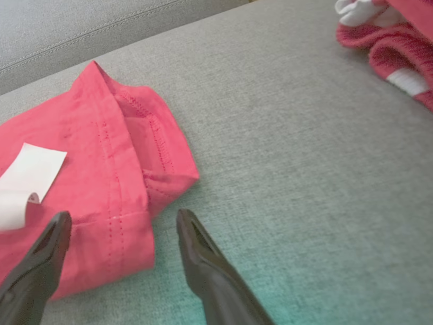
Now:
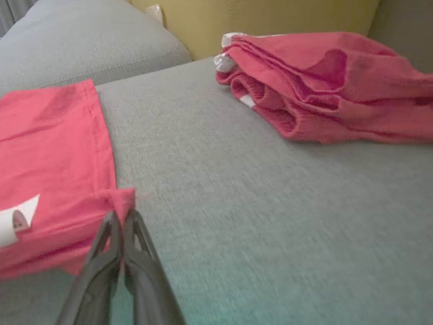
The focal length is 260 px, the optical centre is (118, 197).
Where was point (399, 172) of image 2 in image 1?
out of view
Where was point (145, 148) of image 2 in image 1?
[244, 181]
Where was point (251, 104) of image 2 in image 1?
[414, 90]
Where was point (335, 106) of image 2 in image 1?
out of view
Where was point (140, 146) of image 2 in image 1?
[233, 174]
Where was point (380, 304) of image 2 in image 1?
out of view
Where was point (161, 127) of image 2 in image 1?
[262, 134]
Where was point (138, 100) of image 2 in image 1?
[206, 76]
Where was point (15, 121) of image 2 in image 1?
[29, 125]
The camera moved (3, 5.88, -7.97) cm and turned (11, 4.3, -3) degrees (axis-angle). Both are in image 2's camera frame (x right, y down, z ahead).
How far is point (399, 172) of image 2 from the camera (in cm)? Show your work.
Match in image 1: out of view, so can't triangulate
Depth by eye ≈ 15.4 cm
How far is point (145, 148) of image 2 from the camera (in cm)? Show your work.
Match in image 1: (244, 181)
Lens distortion: small
Without the rotation = (244, 181) rotated by (-11, -4.3, 3) degrees = (221, 237)
Disparity in y = 237 − 148 = 89 px
Pixels from centre = 237 − 197 = 40 px
Depth = (focal length × move down − pixels from centre × move ahead) ÷ disparity = (260 × 5.88 − 40 × (-7.97)) ÷ 89 = (1528.8 − (-318.8)) ÷ 89 = 1847.6 ÷ 89 = 20.8 cm
